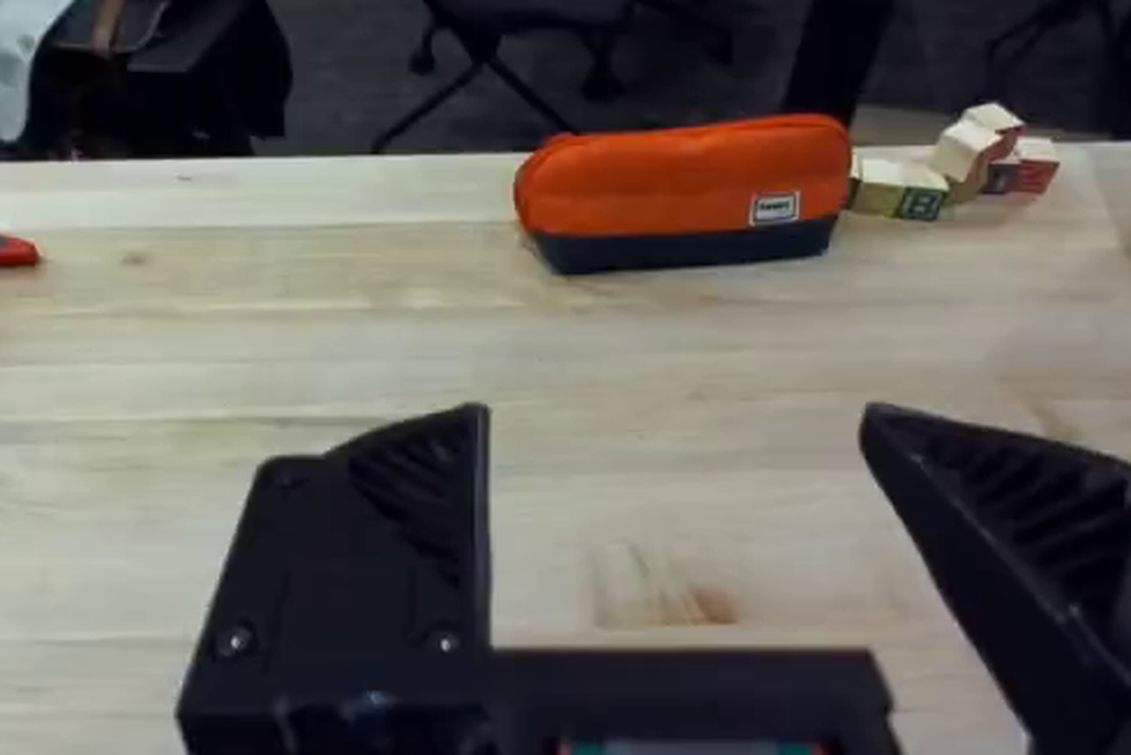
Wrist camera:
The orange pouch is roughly 9.3 centimeters across.
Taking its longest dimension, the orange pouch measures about 22.8 centimeters.
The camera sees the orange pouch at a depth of 56.4 centimeters.
